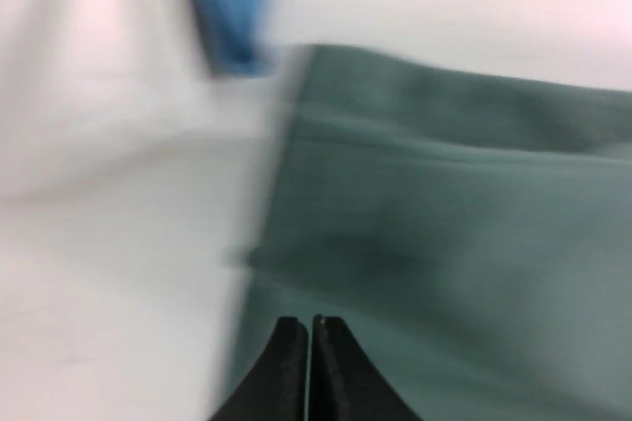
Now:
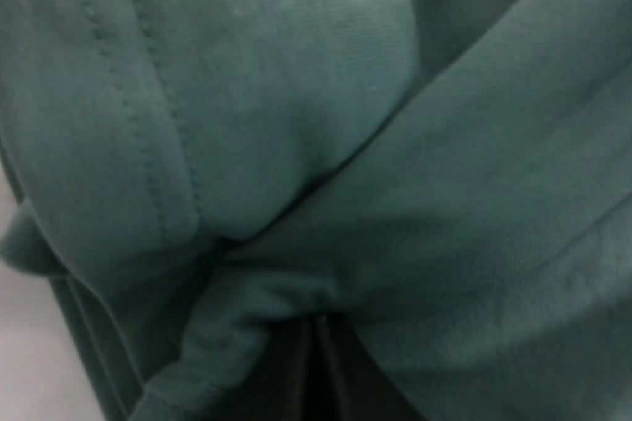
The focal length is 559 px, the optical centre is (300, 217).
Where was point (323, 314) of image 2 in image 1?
moved
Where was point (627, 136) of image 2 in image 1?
out of view
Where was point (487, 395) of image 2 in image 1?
out of view
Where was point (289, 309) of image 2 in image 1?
moved
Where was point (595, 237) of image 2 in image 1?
out of view
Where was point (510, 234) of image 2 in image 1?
out of view
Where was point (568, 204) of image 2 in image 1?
out of view
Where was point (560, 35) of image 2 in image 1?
out of view
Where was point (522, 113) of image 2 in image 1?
out of view
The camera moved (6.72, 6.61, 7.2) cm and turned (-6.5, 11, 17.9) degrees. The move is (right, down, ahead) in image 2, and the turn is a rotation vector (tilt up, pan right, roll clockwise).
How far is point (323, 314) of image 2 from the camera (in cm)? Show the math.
Same point in image 1: it moved, so can't triangulate
Depth ≈ 11.3 cm
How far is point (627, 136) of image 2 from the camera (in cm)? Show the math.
Same point in image 1: out of view, so can't triangulate
Depth ≈ 13.1 cm
